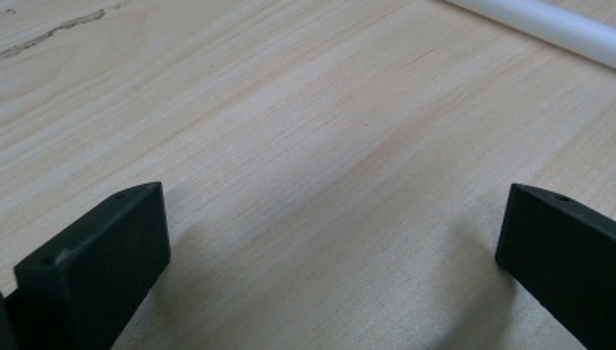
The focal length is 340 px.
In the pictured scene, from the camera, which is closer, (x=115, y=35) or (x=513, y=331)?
(x=513, y=331)

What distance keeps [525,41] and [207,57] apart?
12.8 centimetres

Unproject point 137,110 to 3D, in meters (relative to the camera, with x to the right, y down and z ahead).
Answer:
(-0.061, -0.023, 0.119)

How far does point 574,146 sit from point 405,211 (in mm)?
65

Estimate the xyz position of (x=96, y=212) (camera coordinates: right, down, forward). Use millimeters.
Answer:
(-42, 8, 67)

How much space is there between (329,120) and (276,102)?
0.066 ft

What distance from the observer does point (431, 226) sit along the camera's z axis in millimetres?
102

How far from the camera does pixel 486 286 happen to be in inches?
3.74

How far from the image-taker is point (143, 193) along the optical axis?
7.4 cm

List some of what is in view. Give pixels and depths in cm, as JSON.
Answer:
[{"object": "dark scuff", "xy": [44, 38], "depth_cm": 13.3}]

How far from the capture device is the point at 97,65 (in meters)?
0.127

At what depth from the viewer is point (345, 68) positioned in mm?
129

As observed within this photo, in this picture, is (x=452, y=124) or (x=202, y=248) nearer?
(x=202, y=248)

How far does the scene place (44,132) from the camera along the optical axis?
0.373ft

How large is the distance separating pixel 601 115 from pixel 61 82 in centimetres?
19.7

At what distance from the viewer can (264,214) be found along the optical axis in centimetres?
10.3

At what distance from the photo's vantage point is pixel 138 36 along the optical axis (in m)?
0.135

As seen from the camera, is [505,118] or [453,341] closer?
[453,341]
